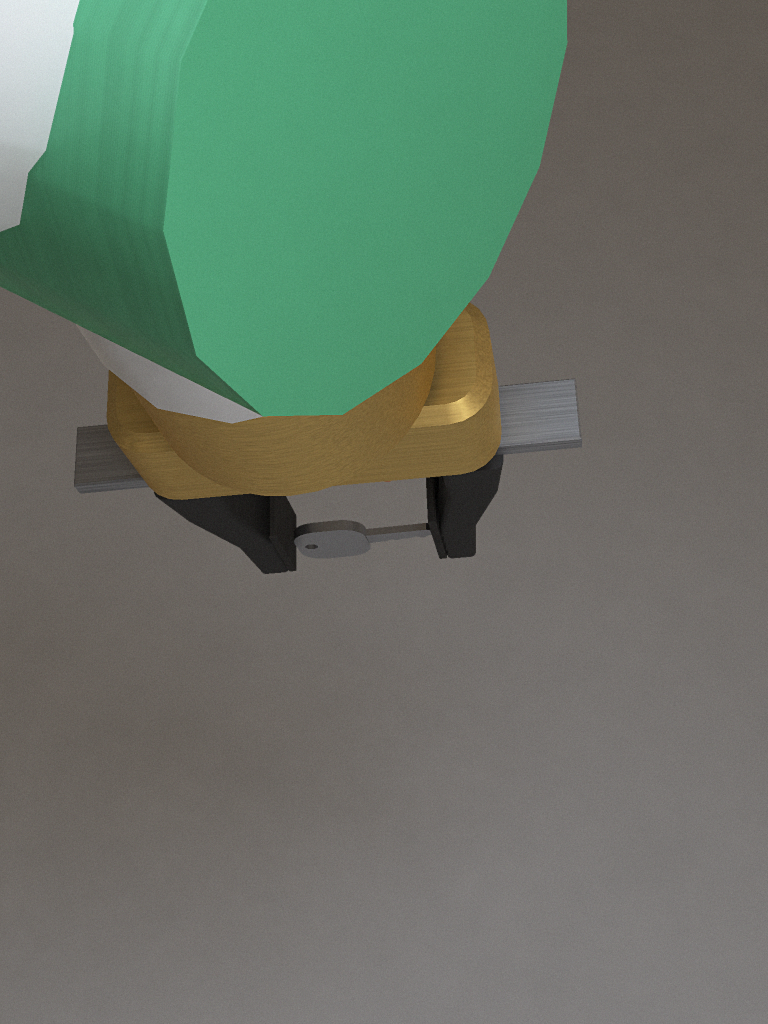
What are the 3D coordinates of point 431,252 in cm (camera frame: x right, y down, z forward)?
(0.8, -4.3, 23.8)

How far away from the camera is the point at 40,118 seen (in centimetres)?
19.0

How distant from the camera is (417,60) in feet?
0.700

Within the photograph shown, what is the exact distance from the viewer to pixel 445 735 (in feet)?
2.909

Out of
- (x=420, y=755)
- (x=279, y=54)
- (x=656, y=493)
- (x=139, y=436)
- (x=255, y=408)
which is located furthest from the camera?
(x=656, y=493)

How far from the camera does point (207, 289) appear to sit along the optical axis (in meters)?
0.196

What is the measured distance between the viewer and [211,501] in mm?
387

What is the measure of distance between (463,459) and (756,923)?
0.522 meters

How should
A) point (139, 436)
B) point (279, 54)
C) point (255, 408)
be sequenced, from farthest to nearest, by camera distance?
point (139, 436), point (255, 408), point (279, 54)

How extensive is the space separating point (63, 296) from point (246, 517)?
0.641ft

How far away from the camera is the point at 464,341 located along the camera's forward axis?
1.117 feet

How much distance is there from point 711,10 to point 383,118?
2.011m

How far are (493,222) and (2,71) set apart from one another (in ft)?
0.316

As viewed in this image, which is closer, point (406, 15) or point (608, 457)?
point (406, 15)

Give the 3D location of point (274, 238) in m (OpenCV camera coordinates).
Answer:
(-0.015, -0.039, 0.203)

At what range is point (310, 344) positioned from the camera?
0.221 metres

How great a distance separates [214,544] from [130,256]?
2.758ft

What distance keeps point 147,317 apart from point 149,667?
742mm

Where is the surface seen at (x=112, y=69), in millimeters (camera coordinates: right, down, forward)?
(-34, -56, 182)

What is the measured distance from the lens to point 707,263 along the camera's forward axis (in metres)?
1.415

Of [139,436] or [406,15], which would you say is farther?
[139,436]

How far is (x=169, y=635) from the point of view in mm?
949
